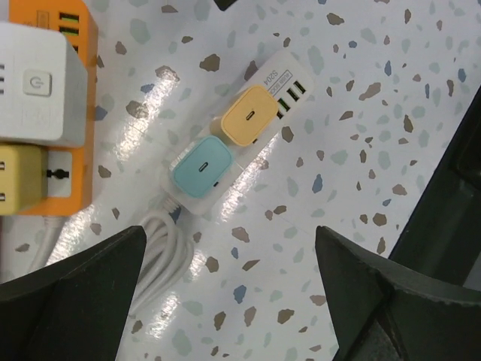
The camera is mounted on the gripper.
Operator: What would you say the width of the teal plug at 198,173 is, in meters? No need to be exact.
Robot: 0.03 m
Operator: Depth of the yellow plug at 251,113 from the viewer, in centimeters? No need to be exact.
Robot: 20 cm
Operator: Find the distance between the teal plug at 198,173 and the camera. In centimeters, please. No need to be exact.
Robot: 20 cm
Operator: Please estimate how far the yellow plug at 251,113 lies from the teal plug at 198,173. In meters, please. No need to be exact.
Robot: 0.06 m
